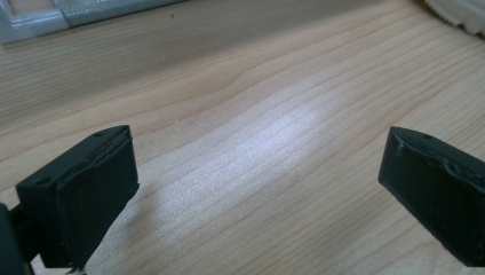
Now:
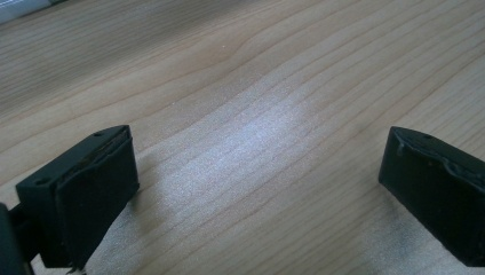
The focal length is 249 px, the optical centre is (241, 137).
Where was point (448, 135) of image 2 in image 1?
hidden
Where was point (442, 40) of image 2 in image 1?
[396, 87]
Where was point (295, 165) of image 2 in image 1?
[279, 180]
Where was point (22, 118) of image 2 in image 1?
[35, 126]
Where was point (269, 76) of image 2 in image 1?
[259, 105]
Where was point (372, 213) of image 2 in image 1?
[341, 223]
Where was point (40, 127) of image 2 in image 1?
[53, 135]
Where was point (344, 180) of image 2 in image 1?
[319, 194]
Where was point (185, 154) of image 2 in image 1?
[186, 166]
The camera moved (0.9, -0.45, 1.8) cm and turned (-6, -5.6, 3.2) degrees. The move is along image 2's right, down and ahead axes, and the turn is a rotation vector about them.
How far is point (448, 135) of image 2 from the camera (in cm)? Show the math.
Match in image 1: hidden, so can't triangulate
Depth ≈ 11.2 cm
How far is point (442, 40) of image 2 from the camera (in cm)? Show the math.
Match in image 1: (396, 87)
Lens distortion: small
Corrected for the turn = (396, 87) rotated by (6, 5.6, -3.2) degrees = (433, 44)
Shift in x = 433 − 442 = -9 px, too small to triangulate
Depth ≈ 13.5 cm
